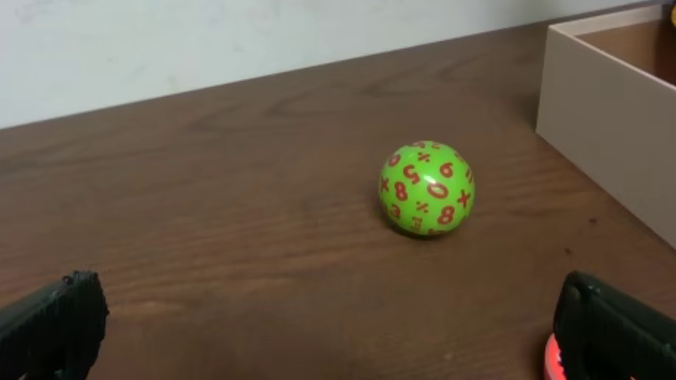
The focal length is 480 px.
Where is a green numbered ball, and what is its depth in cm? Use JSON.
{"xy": [427, 179], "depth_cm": 30.9}
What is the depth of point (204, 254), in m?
0.35
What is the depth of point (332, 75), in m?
0.60
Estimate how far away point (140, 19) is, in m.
0.55
